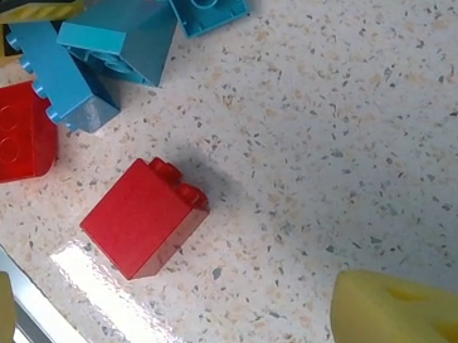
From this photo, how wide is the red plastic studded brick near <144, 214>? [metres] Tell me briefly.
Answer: Something like 0.047 m.
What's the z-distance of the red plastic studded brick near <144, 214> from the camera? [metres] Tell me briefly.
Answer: Roughly 0.197 m.
